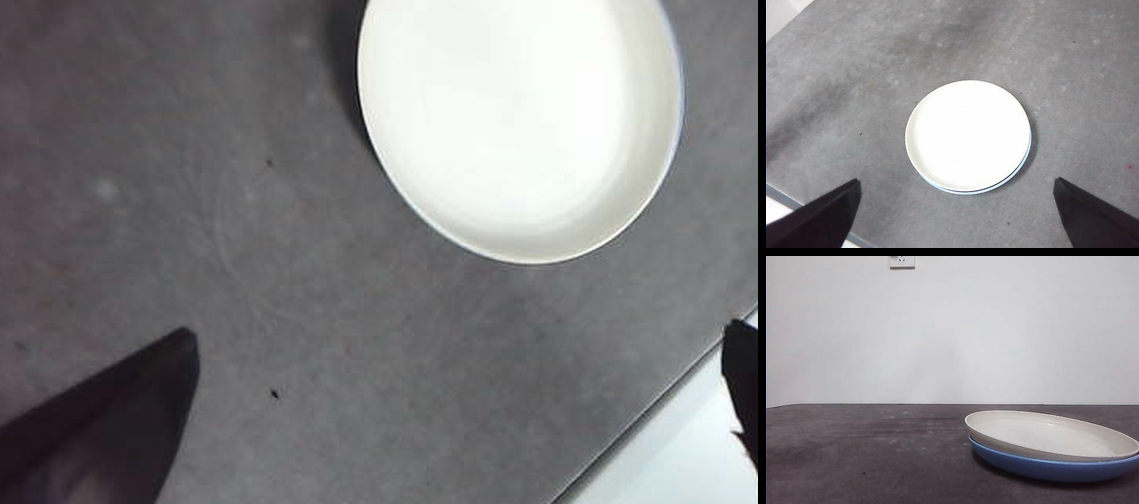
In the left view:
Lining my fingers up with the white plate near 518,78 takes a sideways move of 3.2 centimeters right.
